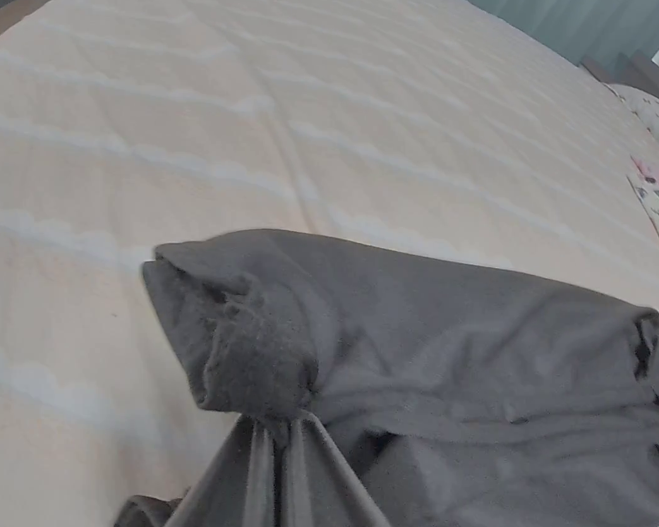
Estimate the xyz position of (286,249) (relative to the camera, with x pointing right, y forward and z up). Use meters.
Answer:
(-0.022, 0.169, 0.007)

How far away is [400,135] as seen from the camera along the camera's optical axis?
11.29 inches

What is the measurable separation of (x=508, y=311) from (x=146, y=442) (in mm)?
221

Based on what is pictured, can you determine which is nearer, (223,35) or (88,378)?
(88,378)

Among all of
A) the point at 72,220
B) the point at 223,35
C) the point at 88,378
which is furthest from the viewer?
the point at 223,35

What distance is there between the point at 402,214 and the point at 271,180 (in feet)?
0.32

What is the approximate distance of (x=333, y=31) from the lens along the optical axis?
1.222ft

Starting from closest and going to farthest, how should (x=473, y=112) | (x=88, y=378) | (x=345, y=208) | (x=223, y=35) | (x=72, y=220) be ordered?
(x=88, y=378) → (x=72, y=220) → (x=345, y=208) → (x=223, y=35) → (x=473, y=112)

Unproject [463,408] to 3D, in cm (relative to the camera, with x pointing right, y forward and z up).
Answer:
(7.4, 16.7, -7.8)

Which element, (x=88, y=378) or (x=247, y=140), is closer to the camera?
(x=88, y=378)

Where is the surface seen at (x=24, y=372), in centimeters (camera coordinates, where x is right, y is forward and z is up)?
(-13.6, 10.6, -5.3)

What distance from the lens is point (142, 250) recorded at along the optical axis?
157 mm

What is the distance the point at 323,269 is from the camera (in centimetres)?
17.3

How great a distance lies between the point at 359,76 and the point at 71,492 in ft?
1.31

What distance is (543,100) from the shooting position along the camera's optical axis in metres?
0.52

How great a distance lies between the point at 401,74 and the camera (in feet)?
1.17

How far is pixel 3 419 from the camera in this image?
0.09m

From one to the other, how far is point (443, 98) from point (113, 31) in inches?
15.09

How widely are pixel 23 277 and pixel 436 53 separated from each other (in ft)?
1.85

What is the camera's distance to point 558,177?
1.211 feet

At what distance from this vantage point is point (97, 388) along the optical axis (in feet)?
0.39

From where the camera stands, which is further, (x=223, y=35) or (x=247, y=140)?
(x=223, y=35)

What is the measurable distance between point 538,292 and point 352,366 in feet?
0.54
